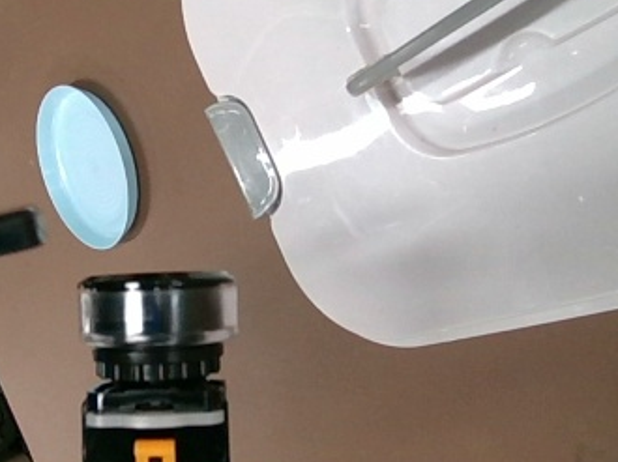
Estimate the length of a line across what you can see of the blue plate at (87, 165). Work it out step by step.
Real span: about 18.1 cm
Edges: (61, 86), (114, 244)
Span in pixels = sqrt((114 - 61)^2 + (244 - 86)^2) = 167 px
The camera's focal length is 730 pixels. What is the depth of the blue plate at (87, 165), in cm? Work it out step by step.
Depth = focal length * real span / span in pixels = 730 * 18.1 / 167 = 79.1 cm
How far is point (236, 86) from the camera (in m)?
0.369
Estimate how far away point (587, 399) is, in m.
0.443
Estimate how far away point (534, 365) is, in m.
0.464
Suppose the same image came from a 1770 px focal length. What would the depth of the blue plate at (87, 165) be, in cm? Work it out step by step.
Depth = focal length * real span / span in pixels = 1770 * 18.1 / 167 = 191.8 cm
